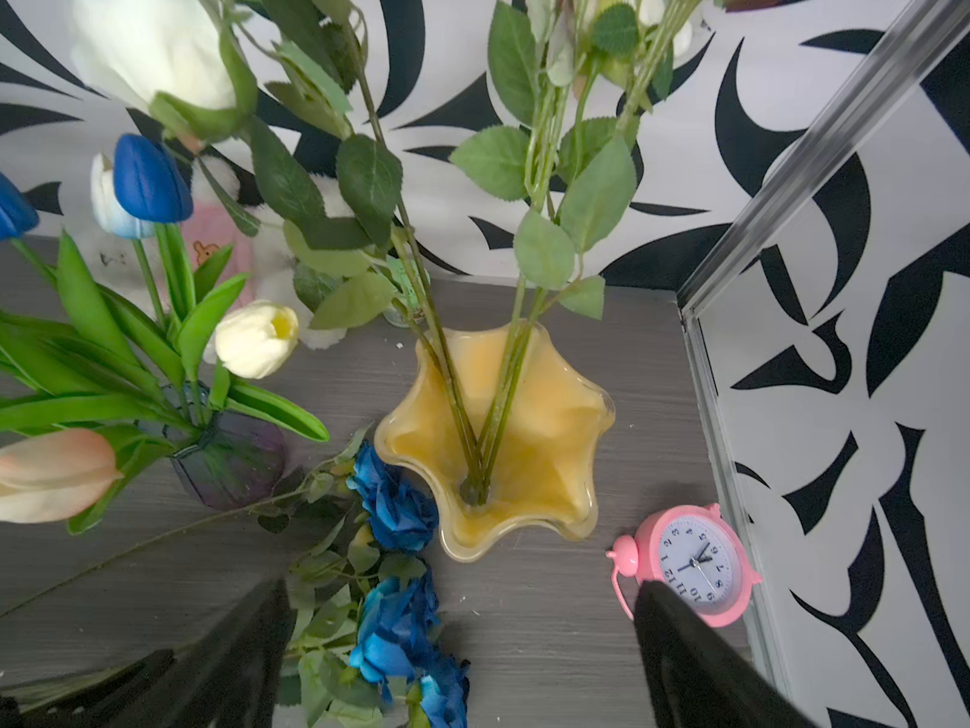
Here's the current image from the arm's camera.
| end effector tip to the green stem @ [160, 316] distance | 304 mm. |
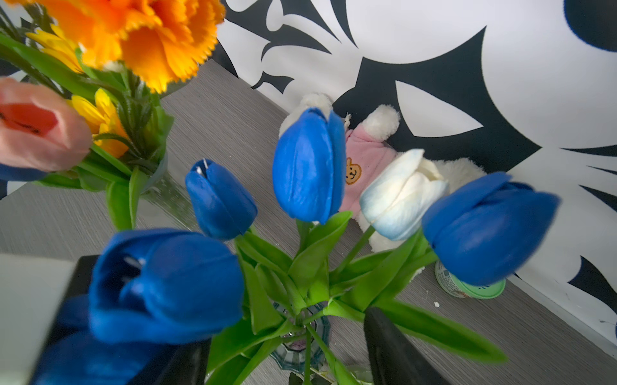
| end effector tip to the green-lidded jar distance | 319 mm. |
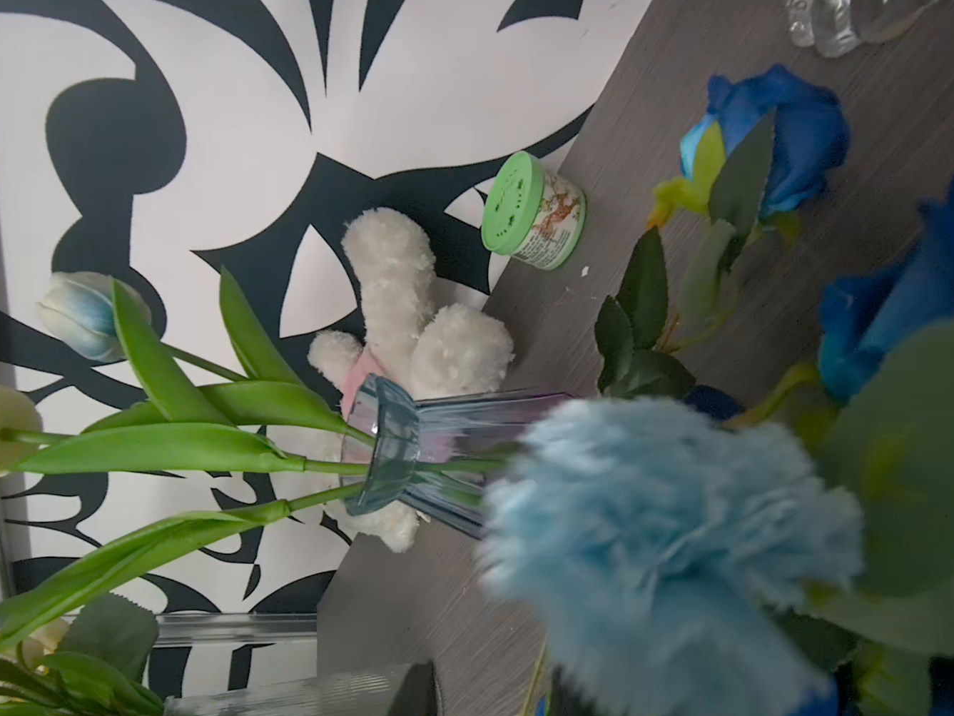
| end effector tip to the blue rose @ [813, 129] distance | 199 mm. |
